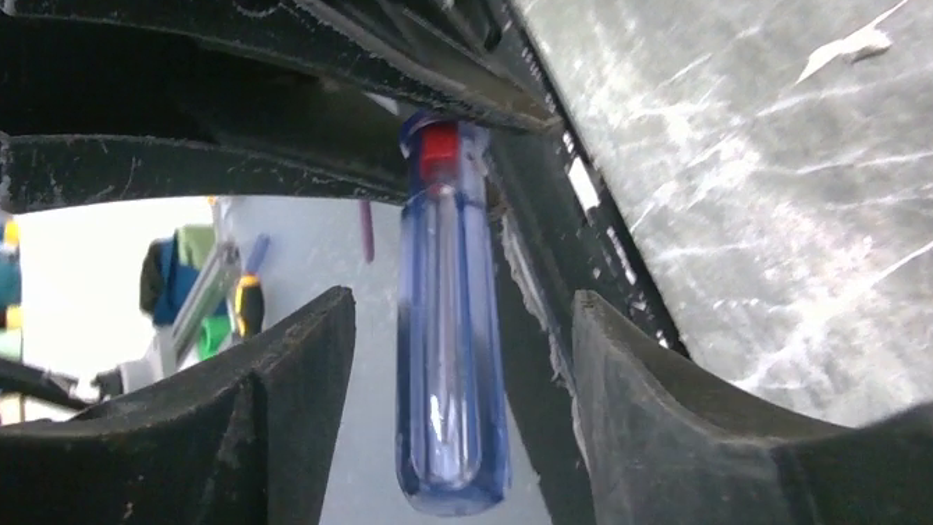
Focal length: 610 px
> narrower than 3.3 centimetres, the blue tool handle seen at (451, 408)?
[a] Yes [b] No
[a] Yes
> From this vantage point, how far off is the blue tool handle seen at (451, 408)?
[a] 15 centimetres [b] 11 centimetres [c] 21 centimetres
[b] 11 centimetres
